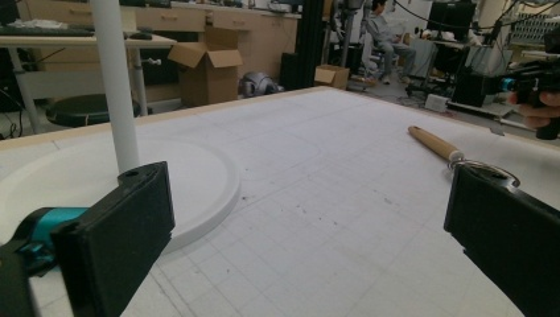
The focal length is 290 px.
The camera's distance to the surface at (222, 15) is greater than its distance to the surface at (262, 229) by 247.8 cm.
Between the surface at (31, 78) and the surface at (291, 291), the one that comes first in depth is the surface at (291, 291).
The straight-line distance between the surface at (118, 17) and the surface at (517, 139) is 63.8 cm.
The camera depth at the surface at (517, 139) is 52.0 cm.
Between the surface at (395, 151) and the surface at (118, 17), the more distant from the lens is the surface at (395, 151).
The surface at (222, 15) lies at a distance from the surface at (31, 78) of about 170.2 cm.
